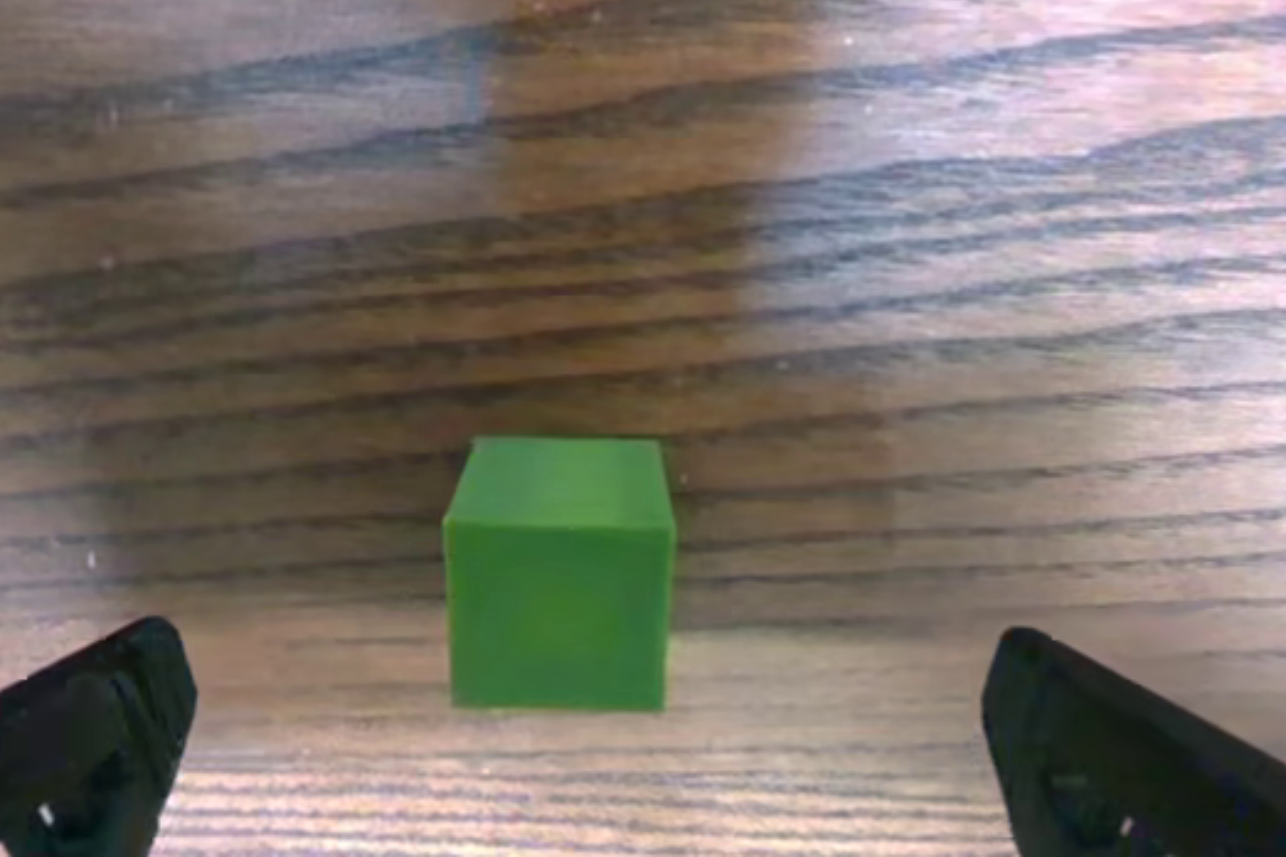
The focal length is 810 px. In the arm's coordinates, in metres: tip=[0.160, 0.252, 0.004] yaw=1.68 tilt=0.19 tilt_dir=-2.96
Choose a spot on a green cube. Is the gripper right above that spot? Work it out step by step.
Green cube: pixel (560, 575)
Spot straight below the gripper: (577, 669)
Offset right in the picture ≈ -0.001 m
Offset up in the picture ≈ 0.015 m
Picture right, in the arm's axes = (cos(yaw), sin(yaw)) = (cos(1.68), sin(1.68)) = (-0.109, 0.994)
Picture up, in the arm's axes = (-sin(yaw), cos(yaw)) = (-0.994, -0.109)
Move = offset right · picture right + offset up · picture up = -0.001 · (-0.109, 0.994) + 0.015 · (-0.994, -0.109) = (-0.015, -0.003) m
Target = tip + move = (0.160, 0.252) + (-0.015, -0.003) = (0.145, 0.249) m
Distance to move = √((-0.015)² + (-0.003)²) = 0.015 m
Lined up (within 0.02 m)? 0.015 < 0.02, so yes
